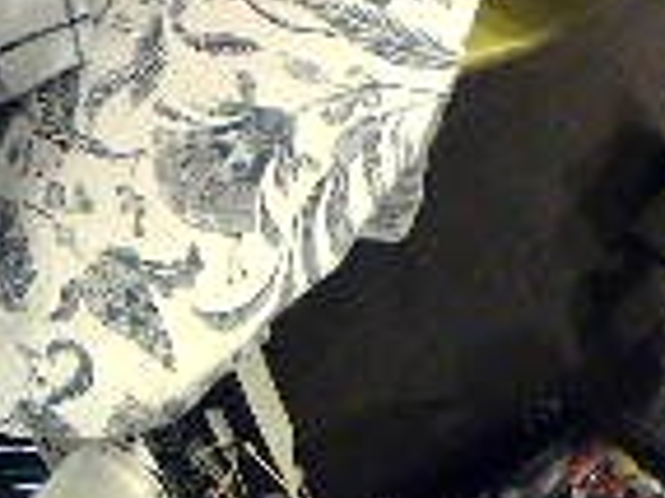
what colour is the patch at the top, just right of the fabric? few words Yellow, slightly olive
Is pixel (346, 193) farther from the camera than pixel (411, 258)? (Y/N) N
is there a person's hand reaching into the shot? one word No
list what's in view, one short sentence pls A patterned cloth, a pale leg-like strip under it, a rounded pale object at the bottom left, a dark surface, a yellow patch at the top and a blurry reddish item at the bottom right.
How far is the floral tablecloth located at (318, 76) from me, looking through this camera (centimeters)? 20.5 cm
